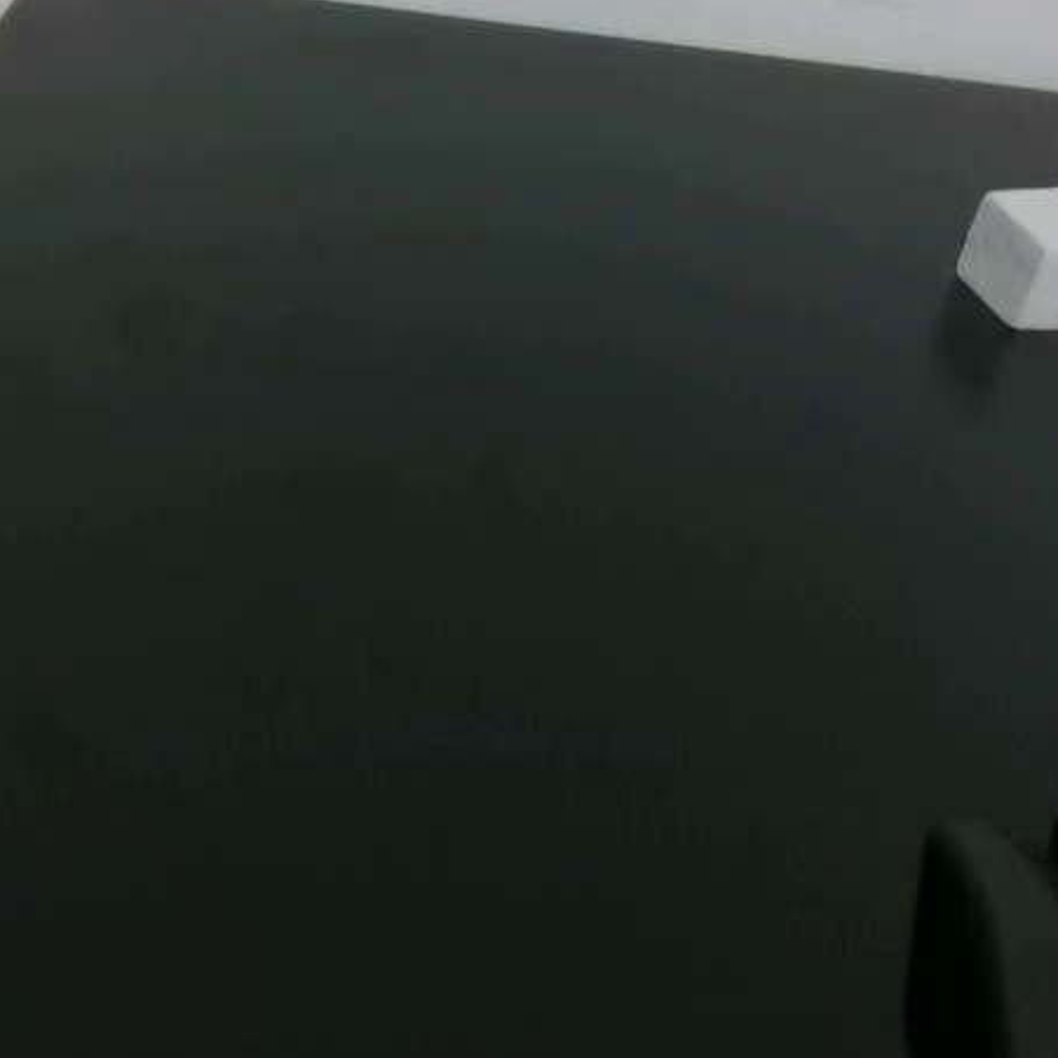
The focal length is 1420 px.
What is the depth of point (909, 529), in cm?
32.7
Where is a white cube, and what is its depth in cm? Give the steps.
Position in the image: (1052, 261)
Edge pixels: (1050, 188), (1050, 329)
Size in the image = 329 - 188 = 141 px
True size ≈ 4.3 cm
Distance from the camera = focal length × true size / size in the image = 1420 × 4.3 / 141 = 43.3 cm
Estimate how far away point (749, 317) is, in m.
0.398
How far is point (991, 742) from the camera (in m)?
0.275
